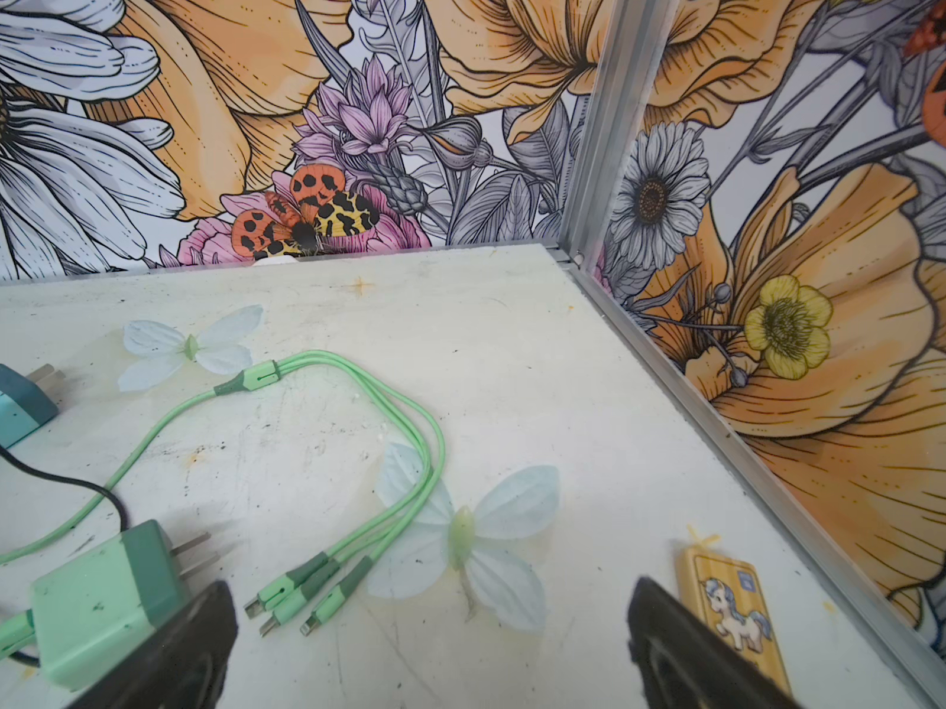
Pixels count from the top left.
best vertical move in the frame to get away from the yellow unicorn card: up
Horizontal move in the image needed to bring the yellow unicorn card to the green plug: left.
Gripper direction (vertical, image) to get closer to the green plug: down.
